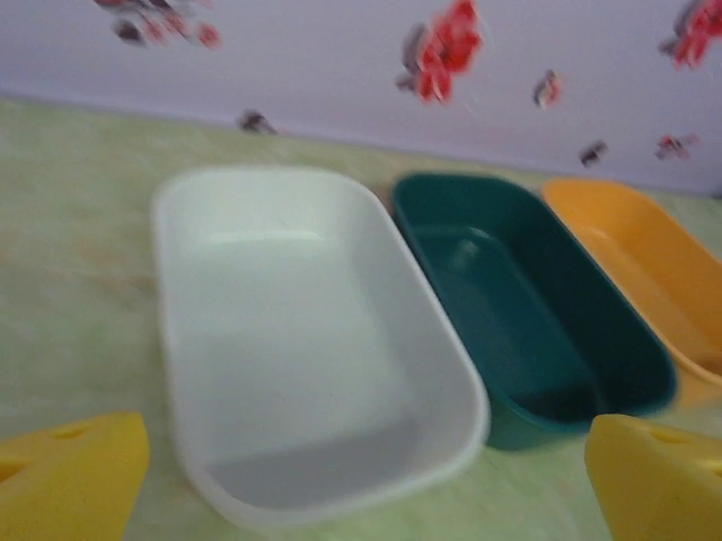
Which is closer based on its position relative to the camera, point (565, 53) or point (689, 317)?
point (689, 317)

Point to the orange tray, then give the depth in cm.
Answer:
[643,259], 48.9 cm

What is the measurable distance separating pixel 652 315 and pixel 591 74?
31.2 cm

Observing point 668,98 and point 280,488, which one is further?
point 668,98

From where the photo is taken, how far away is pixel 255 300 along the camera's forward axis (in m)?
0.33

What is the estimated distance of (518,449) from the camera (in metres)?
0.29

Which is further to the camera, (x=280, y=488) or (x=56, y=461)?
(x=280, y=488)

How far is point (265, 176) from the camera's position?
34.3 cm

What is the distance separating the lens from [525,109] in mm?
575

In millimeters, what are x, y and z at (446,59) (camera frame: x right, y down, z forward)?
(98, -243, 507)

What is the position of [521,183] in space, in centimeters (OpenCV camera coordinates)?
(21.0, -11.4, 57.7)

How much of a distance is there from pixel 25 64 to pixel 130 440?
510 mm

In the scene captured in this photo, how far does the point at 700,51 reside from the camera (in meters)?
0.56

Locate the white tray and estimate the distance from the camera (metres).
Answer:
(305, 349), 0.312 metres

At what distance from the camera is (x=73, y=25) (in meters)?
0.42

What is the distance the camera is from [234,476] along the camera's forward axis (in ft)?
0.79

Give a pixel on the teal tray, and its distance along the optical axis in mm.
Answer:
[530, 327], 386 mm

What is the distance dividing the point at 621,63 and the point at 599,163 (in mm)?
155

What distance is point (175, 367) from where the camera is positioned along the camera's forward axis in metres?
0.21

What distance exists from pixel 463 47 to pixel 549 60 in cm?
11.6
